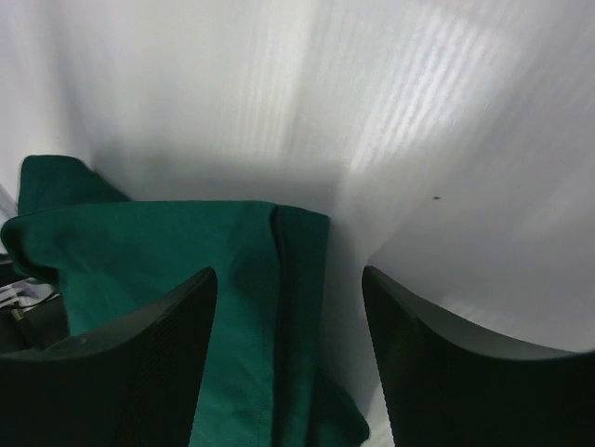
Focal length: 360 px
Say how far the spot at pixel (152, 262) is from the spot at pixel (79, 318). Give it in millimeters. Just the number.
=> 99
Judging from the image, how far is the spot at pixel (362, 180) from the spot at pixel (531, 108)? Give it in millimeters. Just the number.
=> 54
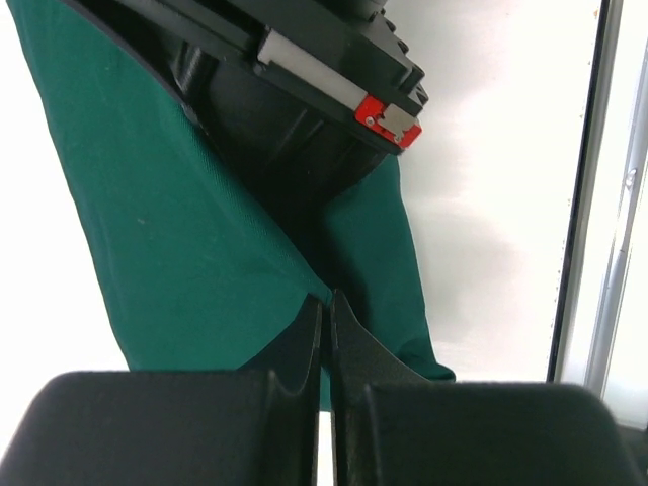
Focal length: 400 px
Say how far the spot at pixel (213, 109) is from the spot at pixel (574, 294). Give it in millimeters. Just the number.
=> 186
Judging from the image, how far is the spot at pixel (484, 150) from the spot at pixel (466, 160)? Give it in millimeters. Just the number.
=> 10
